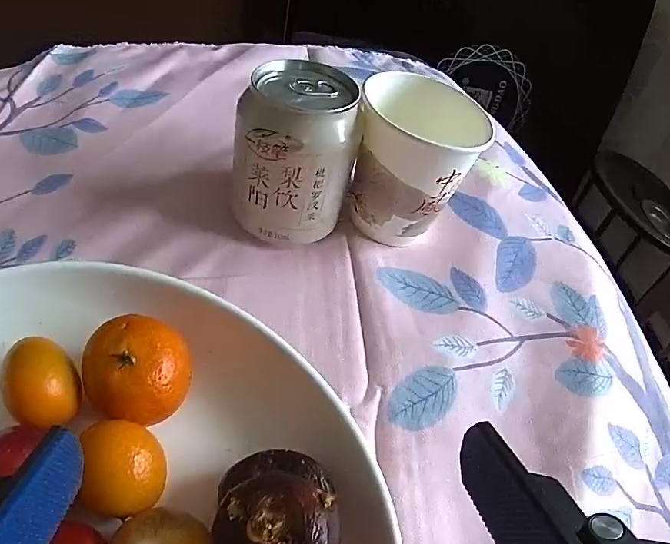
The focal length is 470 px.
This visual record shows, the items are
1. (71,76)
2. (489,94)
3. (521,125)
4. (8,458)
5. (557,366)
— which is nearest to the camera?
(8,458)

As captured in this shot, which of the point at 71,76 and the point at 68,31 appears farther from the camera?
the point at 68,31

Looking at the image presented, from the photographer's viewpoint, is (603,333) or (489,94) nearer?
(603,333)

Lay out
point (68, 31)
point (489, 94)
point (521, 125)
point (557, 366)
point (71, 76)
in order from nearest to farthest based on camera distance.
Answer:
point (557, 366), point (71, 76), point (68, 31), point (489, 94), point (521, 125)

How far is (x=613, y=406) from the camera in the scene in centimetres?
22.7

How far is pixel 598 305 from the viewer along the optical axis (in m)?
0.270

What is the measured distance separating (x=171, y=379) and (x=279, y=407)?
0.145 ft

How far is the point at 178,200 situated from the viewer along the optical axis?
0.889ft

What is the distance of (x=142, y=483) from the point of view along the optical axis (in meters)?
0.142

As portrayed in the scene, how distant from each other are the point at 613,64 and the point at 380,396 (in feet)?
4.146

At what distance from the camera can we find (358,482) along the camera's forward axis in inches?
6.37

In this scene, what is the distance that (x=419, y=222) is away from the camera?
0.266 metres

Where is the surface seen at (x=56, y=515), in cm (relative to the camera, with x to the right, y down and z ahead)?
(-5.9, 5.3, 8.0)

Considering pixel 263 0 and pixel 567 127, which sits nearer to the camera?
pixel 263 0

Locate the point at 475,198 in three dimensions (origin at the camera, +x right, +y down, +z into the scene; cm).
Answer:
(9.8, -5.1, 31.7)

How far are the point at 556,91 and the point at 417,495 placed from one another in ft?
3.871

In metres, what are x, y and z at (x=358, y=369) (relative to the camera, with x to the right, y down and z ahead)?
(0.012, 0.047, 0.225)

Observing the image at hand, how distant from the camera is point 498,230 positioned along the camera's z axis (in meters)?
0.301

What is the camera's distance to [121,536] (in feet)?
0.415

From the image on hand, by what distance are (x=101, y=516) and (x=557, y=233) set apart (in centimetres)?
31.7

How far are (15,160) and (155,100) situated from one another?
0.384ft

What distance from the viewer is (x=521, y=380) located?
23.4 centimetres

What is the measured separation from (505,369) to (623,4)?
3.918 feet
